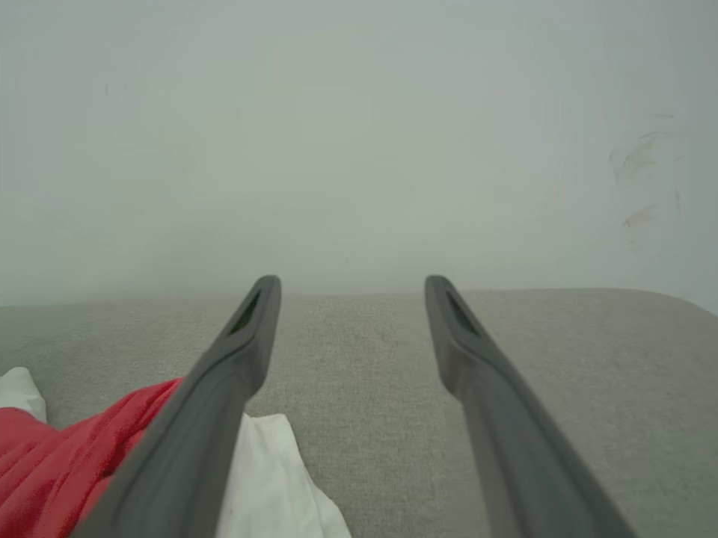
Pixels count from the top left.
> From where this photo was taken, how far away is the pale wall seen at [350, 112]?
Depth: 49 centimetres.
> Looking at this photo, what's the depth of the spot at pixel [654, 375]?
28 centimetres from the camera.
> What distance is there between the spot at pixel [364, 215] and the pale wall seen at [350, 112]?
Roughly 15 centimetres.
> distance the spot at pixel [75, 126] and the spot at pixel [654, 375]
About 74 centimetres apart.
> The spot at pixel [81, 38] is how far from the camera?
Roughly 46 centimetres from the viewpoint.
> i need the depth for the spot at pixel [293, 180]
Looks like 53 centimetres.
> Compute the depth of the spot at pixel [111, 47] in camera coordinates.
46 centimetres, roughly.
